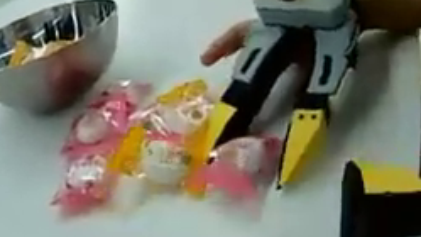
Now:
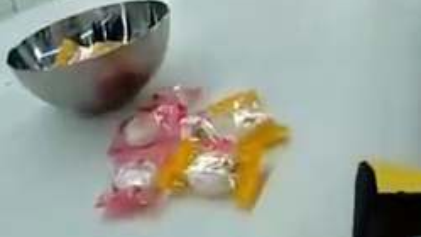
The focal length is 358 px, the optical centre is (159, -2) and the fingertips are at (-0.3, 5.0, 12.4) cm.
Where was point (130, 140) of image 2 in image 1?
[81, 137]
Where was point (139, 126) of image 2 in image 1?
[89, 123]
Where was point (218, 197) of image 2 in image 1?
[169, 190]
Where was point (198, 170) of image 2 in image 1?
[148, 163]
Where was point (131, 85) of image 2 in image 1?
[81, 83]
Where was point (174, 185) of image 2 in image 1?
[125, 179]
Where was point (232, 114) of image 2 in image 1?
[180, 106]
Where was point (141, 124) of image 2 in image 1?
[91, 121]
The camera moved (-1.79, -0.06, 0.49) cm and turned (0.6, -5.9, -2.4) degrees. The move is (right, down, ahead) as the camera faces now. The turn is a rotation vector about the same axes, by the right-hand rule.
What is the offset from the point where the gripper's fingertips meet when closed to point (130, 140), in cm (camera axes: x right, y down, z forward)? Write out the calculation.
In image 1: (81, 137)
Lens distortion: too large to triangulate
Depth by eye: about 30.8 cm
Right of the camera: about -2.7 cm
Down from the camera: about 13.0 cm
Offset = (right, down, depth) - fingertips = (-2.7, 13.0, 30.8) - (-0.3, 5.0, 12.4) = (-2.4, 8.0, 18.4) cm
Between the fingers? no
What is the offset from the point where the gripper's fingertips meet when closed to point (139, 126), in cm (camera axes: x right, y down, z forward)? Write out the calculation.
In image 1: (89, 123)
Lens distortion: too large to triangulate
Depth by eye: about 31.5 cm
Right of the camera: about -1.9 cm
Down from the camera: about 11.8 cm
Offset = (right, down, depth) - fingertips = (-1.9, 11.8, 31.5) - (-0.3, 5.0, 12.4) = (-1.6, 6.8, 19.1) cm
Between the fingers? no
